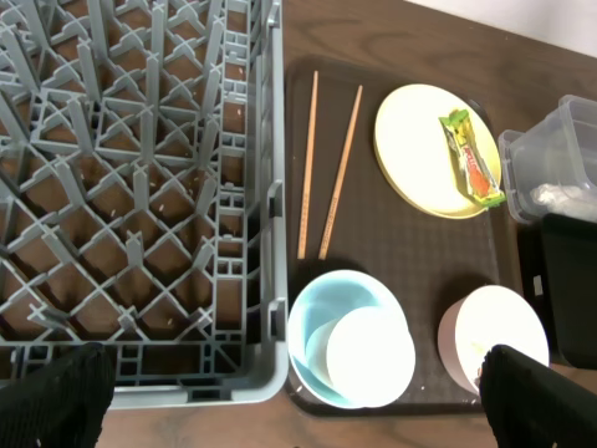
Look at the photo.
Question: What left-right shift would put the TCP in line with the white cup at (358, 349)?
Answer: Right 5.3 centimeters.

Question: Test item: indicate whether the chopstick at (353, 118) is located left or right of the gripper.
Answer: Right.

Question: How far forward is the white cup at (358, 349), measured from the fingertips along where the gripper points?
Answer: 17.1 centimeters.

